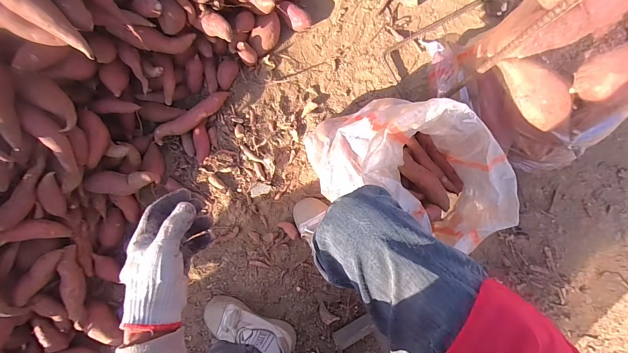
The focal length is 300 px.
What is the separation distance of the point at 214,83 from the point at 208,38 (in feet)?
0.366

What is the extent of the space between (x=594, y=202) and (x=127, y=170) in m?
1.176

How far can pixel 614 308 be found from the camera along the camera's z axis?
723 mm

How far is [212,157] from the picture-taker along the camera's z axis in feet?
2.608

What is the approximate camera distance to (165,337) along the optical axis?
11.76 inches

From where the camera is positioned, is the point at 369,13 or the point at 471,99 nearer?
the point at 471,99

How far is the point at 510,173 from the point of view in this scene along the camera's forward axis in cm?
49.6

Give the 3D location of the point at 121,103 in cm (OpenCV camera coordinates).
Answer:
(-47.8, -18.1, 73.9)

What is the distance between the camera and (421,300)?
0.327m

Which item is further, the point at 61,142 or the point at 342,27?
the point at 342,27

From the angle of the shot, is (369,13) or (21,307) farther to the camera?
(369,13)

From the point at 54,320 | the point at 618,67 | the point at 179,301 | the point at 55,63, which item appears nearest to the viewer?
the point at 179,301

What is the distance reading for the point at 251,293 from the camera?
75.8 centimetres

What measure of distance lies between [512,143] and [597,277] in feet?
1.584

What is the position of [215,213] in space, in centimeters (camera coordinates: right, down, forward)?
(-25.9, 9.7, 78.8)

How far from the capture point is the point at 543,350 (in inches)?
12.34

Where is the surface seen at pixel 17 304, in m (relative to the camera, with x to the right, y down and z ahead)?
(-0.612, 0.264, 0.615)

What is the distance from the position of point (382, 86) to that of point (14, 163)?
2.696 ft

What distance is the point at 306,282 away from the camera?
752mm

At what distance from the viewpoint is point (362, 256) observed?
0.332m

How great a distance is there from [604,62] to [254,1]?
2.280 ft

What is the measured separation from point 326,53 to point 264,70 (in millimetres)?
177

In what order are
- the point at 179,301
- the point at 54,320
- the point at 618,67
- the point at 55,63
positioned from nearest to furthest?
the point at 179,301
the point at 618,67
the point at 55,63
the point at 54,320
